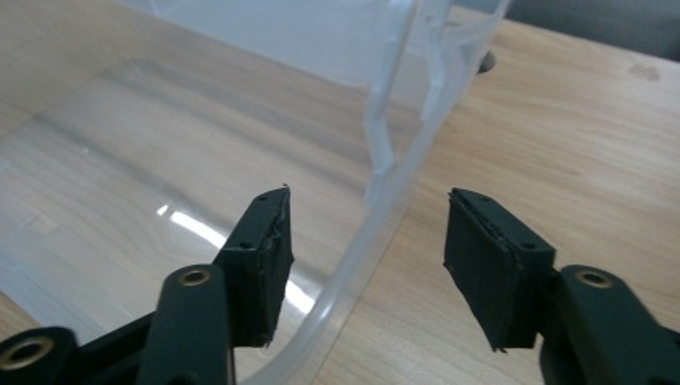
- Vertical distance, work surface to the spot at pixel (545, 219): 0.0 centimeters
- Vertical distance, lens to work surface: 19.8 centimeters
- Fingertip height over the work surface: 10.1 centimeters
